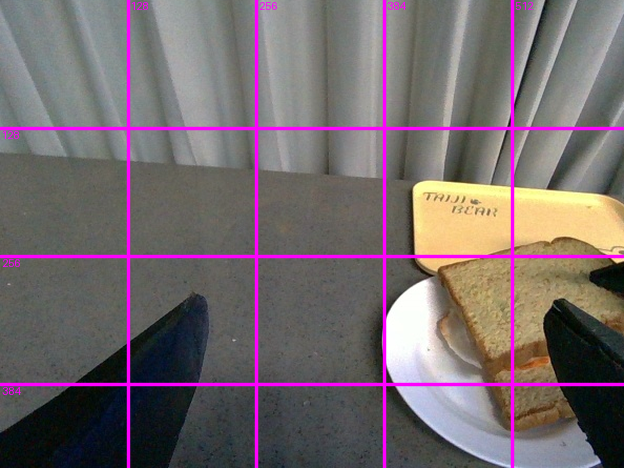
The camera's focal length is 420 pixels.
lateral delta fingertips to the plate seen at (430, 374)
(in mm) 73 mm to the right to line up with the plate seen at (430, 374).
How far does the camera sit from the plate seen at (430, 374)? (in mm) It's about 360 mm away.
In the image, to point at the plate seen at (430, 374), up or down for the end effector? The answer is down.
